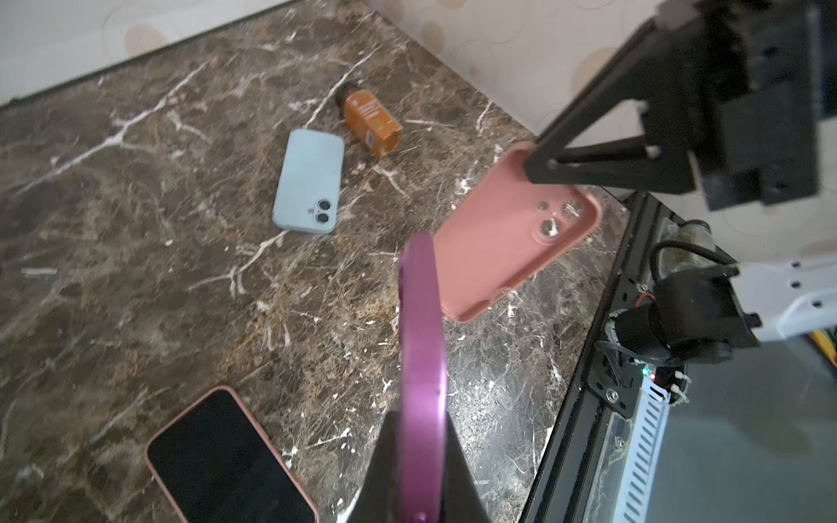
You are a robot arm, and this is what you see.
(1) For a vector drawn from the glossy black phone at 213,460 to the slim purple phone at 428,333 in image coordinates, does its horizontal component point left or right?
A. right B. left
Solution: A
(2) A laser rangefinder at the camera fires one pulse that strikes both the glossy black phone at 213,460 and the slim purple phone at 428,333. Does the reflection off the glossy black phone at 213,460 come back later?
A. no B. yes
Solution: B
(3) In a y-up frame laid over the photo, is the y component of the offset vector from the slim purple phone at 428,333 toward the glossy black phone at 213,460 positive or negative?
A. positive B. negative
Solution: B
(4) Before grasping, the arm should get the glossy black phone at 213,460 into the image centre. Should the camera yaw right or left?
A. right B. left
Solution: B
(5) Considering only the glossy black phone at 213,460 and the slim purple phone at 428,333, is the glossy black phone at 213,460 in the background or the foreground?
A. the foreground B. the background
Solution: B
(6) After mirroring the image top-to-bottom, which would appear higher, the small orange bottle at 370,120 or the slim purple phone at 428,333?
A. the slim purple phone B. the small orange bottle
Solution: A
